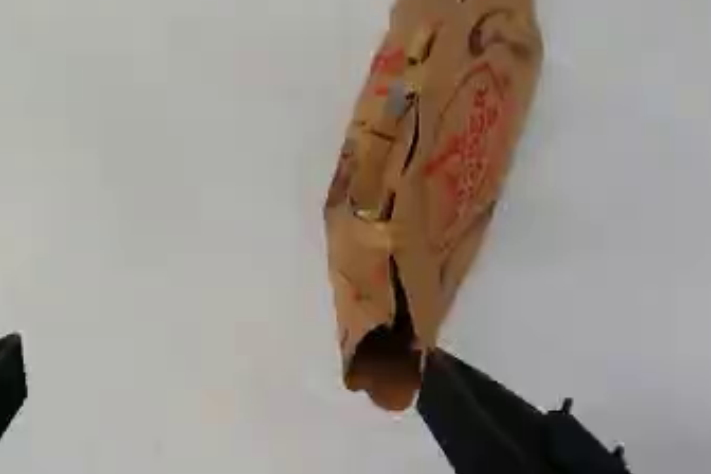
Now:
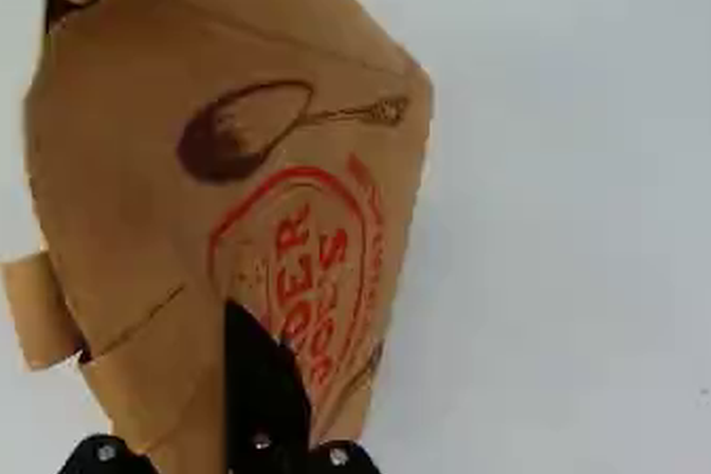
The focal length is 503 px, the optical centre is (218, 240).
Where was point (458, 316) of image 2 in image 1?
[657, 129]
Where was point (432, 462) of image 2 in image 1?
[601, 245]
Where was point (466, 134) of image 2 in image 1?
out of view
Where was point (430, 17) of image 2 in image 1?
out of view
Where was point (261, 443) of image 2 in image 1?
on the gripper
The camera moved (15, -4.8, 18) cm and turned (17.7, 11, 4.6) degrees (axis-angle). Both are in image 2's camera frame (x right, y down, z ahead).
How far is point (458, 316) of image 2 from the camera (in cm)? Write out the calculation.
In image 1: (657, 129)
Lens distortion: too large to triangulate
Depth by eye ~ 51.9 cm
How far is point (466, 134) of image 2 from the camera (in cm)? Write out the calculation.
In image 1: out of view, so can't triangulate
Depth by eye ~ 54.2 cm
